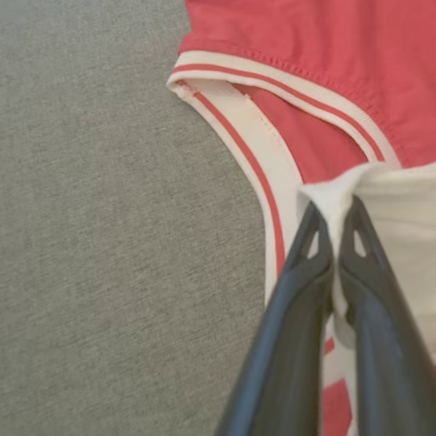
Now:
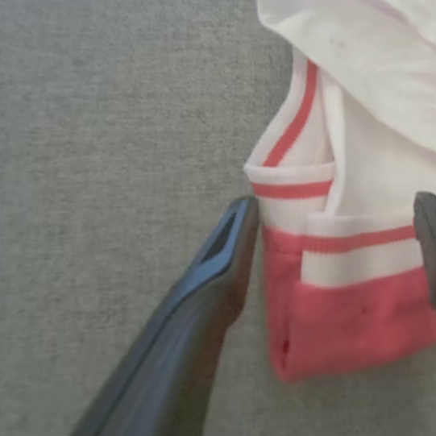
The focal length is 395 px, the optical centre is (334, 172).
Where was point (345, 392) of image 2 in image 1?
out of view
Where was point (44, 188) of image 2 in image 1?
out of view
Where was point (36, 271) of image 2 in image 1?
out of view
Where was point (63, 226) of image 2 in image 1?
out of view
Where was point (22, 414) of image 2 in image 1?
out of view
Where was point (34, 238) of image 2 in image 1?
out of view
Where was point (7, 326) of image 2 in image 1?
out of view
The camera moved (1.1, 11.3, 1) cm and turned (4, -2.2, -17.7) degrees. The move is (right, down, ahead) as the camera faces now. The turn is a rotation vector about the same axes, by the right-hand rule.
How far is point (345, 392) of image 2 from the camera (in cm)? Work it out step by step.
Same point in image 1: out of view, so can't triangulate
Estimated depth ≈ 10.7 cm
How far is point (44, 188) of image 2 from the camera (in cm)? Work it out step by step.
Same point in image 1: out of view, so can't triangulate
Estimated depth ≈ 11.0 cm
